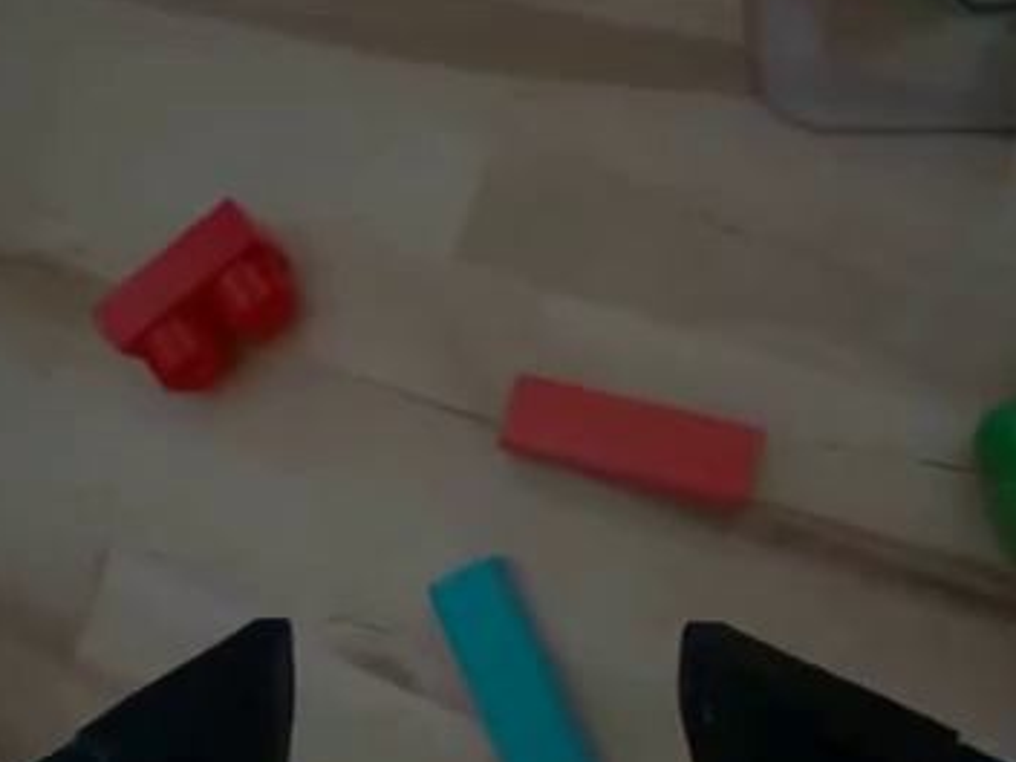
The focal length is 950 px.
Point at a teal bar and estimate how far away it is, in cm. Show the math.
Position in the image: (544, 749)
Edges: (478, 705), (552, 672)
Size in pixels = sqrt((552 - 478)^2 + (705 - 672)^2) = 81 px
True size ≈ 2.5 cm
Distance from the camera = focal length * true size / size in pixels = 950 * 2.5 / 81 = 29.3 cm
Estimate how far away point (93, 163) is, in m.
0.373
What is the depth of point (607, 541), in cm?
29.4
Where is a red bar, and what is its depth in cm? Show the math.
Position in the image: (633, 443)
Edges: (505, 413), (755, 470)
Size in pixels = sqrt((755 - 505)^2 + (470 - 413)^2) = 256 px
True size ≈ 7.6 cm
Distance from the camera = focal length * true size / size in pixels = 950 * 7.6 / 256 = 28.2 cm
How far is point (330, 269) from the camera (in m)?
0.335
